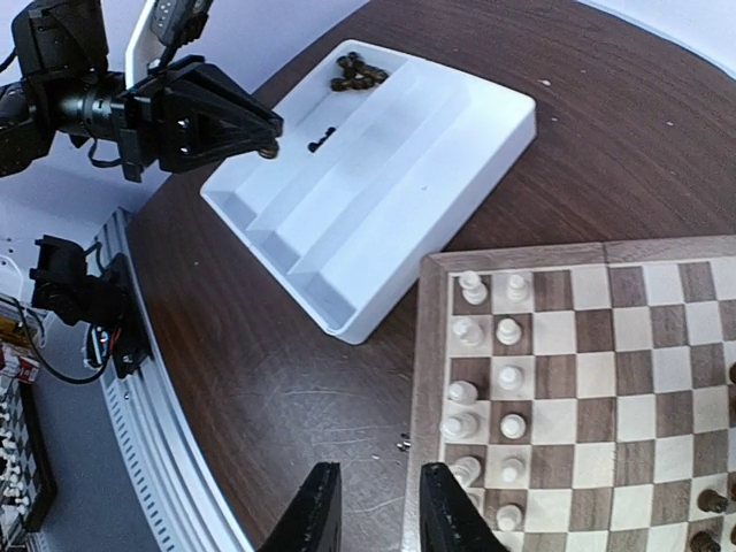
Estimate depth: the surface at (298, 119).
45.7cm
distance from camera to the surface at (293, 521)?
6.5cm
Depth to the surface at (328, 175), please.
40.8cm
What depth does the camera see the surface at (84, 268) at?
38.8cm
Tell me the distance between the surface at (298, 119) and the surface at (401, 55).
15.2cm
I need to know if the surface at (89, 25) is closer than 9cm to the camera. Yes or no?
No
